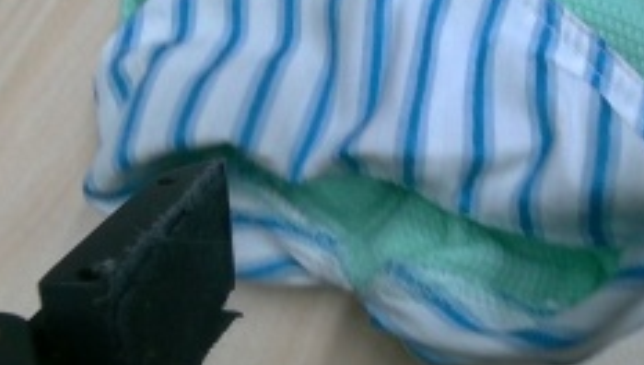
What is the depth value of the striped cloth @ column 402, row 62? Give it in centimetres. 13 cm
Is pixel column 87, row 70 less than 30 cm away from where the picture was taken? yep
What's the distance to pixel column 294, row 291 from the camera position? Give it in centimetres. 15 cm
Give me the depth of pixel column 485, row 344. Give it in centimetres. 13 cm
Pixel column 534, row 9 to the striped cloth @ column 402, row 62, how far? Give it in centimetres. 3 cm
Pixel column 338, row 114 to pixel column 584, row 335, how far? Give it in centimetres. 7 cm
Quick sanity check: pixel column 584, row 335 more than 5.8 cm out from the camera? yep
